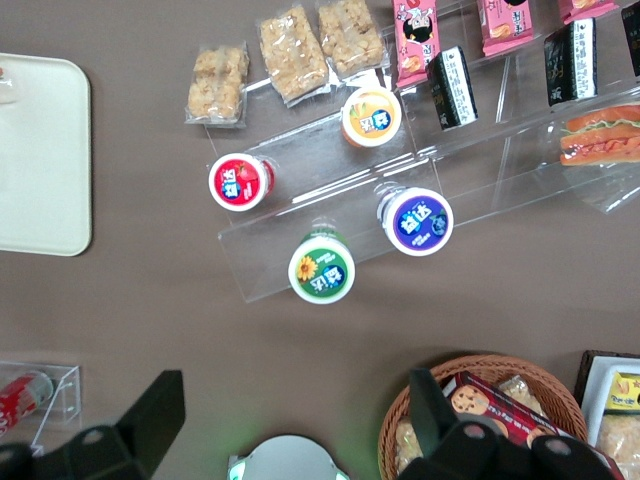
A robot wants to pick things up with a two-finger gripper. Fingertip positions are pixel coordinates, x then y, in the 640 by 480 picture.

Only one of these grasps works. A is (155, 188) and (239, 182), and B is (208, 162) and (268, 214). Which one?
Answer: B

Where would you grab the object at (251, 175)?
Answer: [[239, 146], [249, 218]]

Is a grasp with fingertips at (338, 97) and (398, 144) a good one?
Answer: Yes

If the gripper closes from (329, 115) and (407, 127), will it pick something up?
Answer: Yes

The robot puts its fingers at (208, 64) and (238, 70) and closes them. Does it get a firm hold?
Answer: No

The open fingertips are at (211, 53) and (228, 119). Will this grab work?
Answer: No

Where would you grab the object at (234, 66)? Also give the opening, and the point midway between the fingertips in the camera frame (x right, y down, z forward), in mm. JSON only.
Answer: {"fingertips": [[187, 81], [253, 89]], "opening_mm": 85, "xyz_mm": [-134, -200, 494]}

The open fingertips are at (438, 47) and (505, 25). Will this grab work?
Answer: No

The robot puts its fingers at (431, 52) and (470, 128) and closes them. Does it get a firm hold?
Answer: Yes

